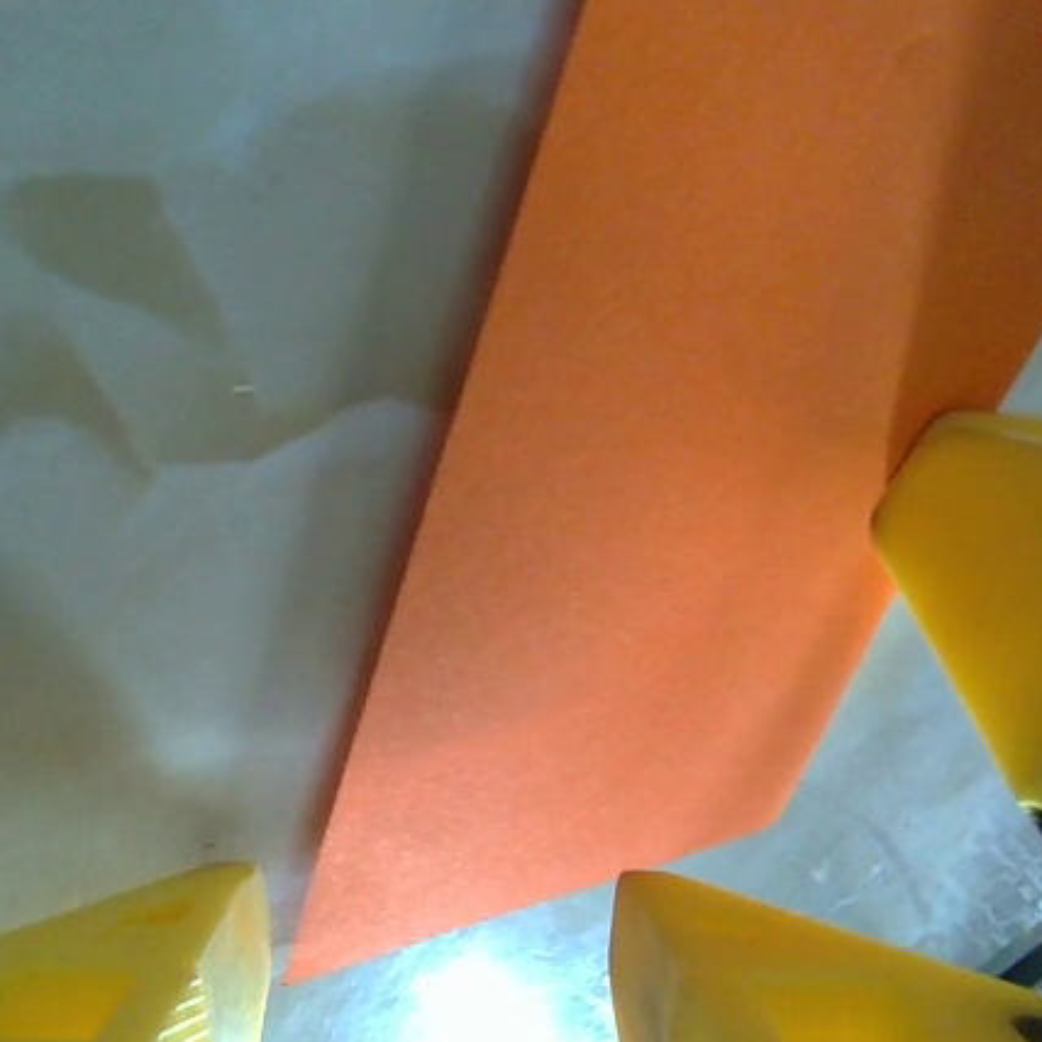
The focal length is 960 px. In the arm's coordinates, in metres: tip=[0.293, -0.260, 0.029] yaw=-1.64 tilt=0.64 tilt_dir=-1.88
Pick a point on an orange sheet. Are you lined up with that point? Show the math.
Orange sheet: at (821, 196)
Where the gripper would land if lowered straight down: (366, 825)
Error right in the image ≈ 0.051 m
Error up in the image ≈ 0.059 m
Image right, in the arm's axes = (cos(yaw), sin(yaw)) = (cos(-1.64), sin(-1.64)) = (-0.069, -0.998)
Image up, in the arm's axes = (-sin(yaw), cos(yaw)) = (0.998, -0.069)
Move = error right × image right + error up × image up = 0.051 × (-0.069, -0.998) + 0.059 × (0.998, -0.069) = (0.055, -0.055) m
Target = tip + move = (0.293, -0.260) + (0.055, -0.055) = (0.348, -0.315) m
Length of the move = √(0.055² + (-0.055)²) = 0.078 m
Lined up (within 0.02 m)? 0.078 ≥ 0.02, so no
